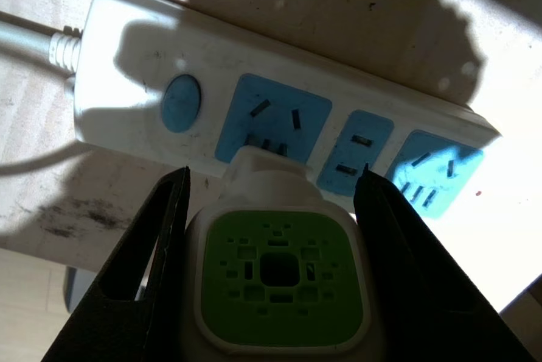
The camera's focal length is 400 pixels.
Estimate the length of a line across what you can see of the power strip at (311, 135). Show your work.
Physical size ≈ 16.4 cm
Endpoints: (80, 54), (462, 188)
Size in pixels = sqrt((462 - 80)^2 + (188 - 54)^2) = 405 px
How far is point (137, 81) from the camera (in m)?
0.145
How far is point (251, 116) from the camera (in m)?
0.153
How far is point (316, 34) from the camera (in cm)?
15.9
